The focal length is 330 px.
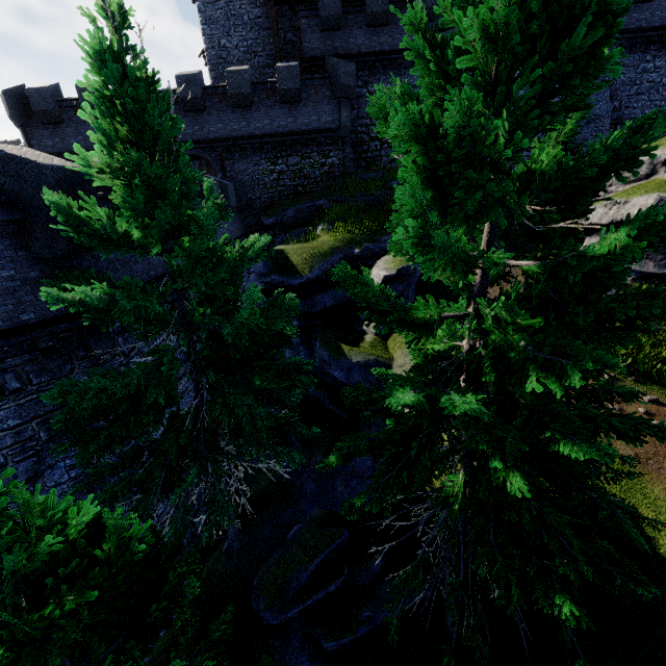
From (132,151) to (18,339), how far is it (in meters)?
5.29

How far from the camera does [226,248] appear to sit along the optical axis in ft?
26.6

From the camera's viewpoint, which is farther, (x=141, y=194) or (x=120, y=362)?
(x=120, y=362)

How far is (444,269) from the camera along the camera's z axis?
3996 millimetres

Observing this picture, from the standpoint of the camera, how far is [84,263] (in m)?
8.05

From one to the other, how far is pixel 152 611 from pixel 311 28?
29036 millimetres

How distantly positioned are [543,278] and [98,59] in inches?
299

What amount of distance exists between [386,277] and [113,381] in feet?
31.4

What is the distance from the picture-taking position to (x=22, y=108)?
20.6 metres

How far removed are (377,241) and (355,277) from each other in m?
12.3

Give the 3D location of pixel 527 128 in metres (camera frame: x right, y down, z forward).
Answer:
(2.09, -2.21, 3.59)

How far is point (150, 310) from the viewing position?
5949 mm

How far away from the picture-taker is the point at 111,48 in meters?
5.34

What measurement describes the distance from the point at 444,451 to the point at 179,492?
18.0ft

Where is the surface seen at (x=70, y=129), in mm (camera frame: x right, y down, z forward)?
(-16657, -12897, 21109)

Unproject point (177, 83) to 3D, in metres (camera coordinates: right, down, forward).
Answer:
(-9.29, -14.88, 19.88)

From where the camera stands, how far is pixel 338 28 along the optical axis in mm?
21422

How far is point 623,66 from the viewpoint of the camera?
2309 cm

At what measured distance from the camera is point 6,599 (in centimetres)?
269

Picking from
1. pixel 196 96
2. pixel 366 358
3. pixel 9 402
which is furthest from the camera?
pixel 196 96

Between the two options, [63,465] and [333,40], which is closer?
[63,465]

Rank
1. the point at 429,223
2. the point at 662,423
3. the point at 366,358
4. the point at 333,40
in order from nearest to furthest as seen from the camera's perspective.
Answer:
the point at 429,223, the point at 662,423, the point at 366,358, the point at 333,40

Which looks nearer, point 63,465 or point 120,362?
point 63,465
